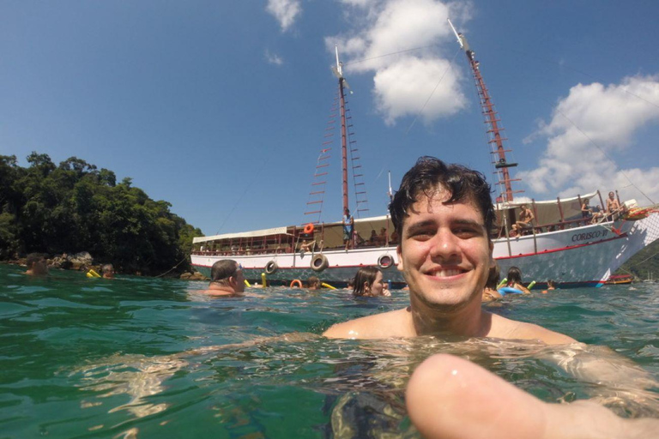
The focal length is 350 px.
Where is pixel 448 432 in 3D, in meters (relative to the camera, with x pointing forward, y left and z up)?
(0.78, -0.26, -0.47)

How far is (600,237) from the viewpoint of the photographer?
56.8ft

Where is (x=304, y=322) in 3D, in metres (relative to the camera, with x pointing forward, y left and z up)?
(4.96, 0.36, -1.45)

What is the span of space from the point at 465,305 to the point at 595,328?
3075mm

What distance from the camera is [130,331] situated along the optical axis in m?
3.69

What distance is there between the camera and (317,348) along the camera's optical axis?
2.63m

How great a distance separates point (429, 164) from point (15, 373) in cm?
293

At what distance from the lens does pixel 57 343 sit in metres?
2.91

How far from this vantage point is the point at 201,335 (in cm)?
365

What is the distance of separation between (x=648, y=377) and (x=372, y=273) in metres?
6.41

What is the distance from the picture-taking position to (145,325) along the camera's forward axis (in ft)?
13.5

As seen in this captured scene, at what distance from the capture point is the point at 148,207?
55.0 metres

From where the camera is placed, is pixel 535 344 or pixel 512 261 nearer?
pixel 535 344

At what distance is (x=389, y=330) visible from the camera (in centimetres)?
274

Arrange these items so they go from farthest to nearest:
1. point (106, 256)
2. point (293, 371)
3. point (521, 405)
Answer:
point (106, 256) → point (293, 371) → point (521, 405)

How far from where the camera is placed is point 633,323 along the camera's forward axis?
448 centimetres

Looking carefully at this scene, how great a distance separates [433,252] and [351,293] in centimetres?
876

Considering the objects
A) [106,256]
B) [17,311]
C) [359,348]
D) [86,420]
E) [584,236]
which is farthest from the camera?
[106,256]

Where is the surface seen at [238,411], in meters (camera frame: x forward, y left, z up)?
(1.54, 0.40, -0.84)

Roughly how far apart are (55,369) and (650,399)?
306 cm

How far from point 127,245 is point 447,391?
162ft

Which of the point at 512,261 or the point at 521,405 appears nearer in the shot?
the point at 521,405

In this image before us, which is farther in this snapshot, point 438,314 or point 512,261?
point 512,261
